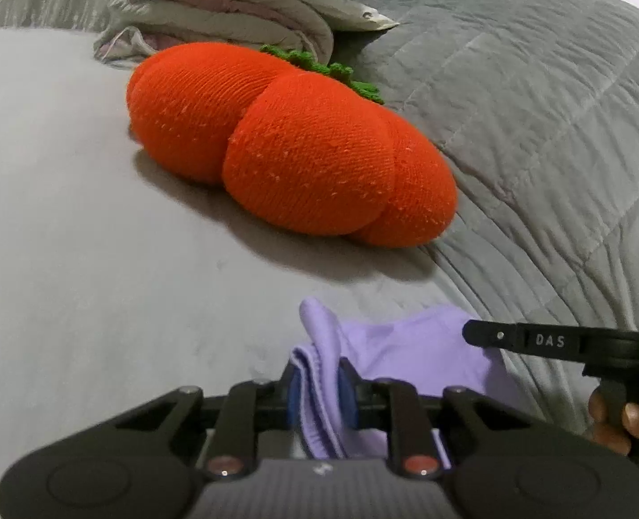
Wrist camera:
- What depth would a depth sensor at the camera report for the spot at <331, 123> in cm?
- About 21.0 cm.
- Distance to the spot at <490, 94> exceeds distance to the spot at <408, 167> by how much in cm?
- About 17.7 cm.
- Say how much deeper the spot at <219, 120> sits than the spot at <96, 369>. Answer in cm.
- About 8.4 cm.
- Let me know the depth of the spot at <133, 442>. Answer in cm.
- About 5.9 cm.
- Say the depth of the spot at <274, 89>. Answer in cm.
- About 21.2 cm.
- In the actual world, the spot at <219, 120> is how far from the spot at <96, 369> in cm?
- About 16.8 cm.
